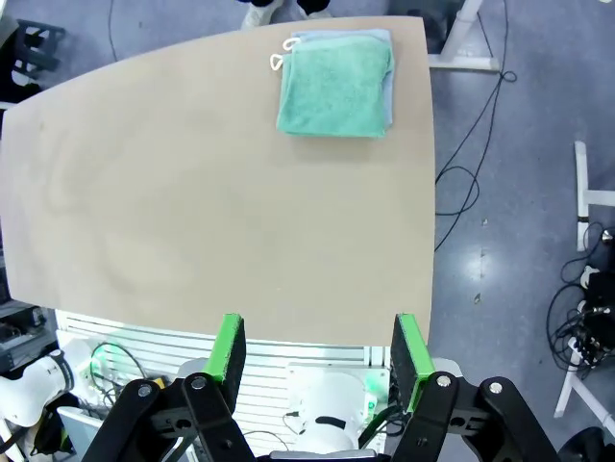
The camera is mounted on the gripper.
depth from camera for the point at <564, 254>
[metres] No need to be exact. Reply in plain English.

In camera coordinates, the point at <564, 254> has a depth of 1.30 metres.

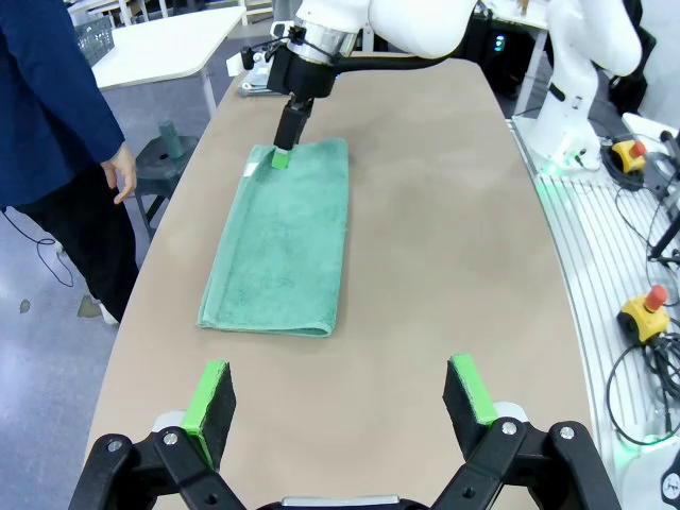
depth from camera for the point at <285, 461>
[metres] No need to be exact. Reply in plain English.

In camera coordinates, the point at <285, 461> has a depth of 0.36 metres.

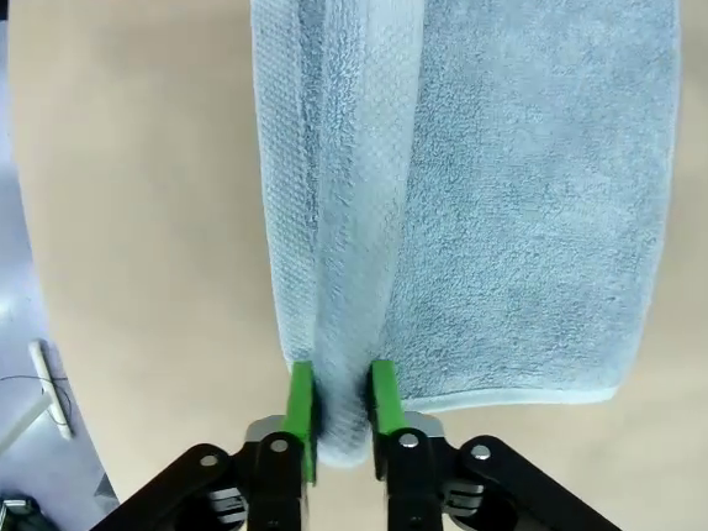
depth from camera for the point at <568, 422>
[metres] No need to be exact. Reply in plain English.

In camera coordinates, the point at <568, 422> has a depth of 0.20 metres.

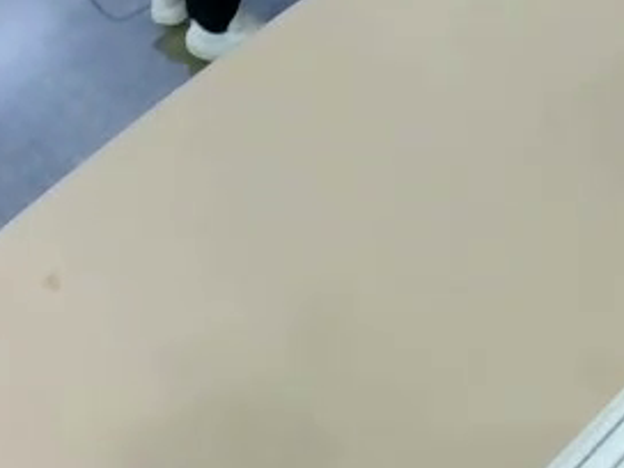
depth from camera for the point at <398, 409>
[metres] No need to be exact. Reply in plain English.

In camera coordinates, the point at <398, 409> has a depth of 0.77 metres.

